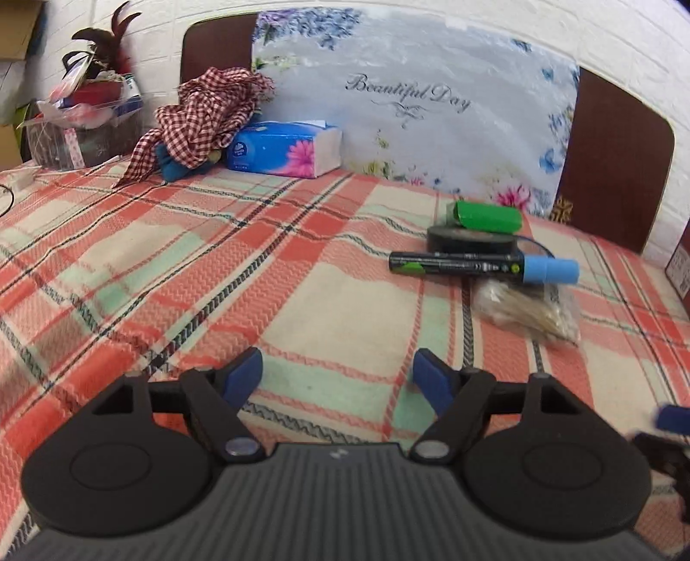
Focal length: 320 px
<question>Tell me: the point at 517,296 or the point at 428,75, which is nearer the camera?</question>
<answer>the point at 517,296</answer>
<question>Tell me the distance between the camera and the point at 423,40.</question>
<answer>32.8 cm</answer>
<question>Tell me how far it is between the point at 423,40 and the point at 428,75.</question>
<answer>5.3 cm</answer>
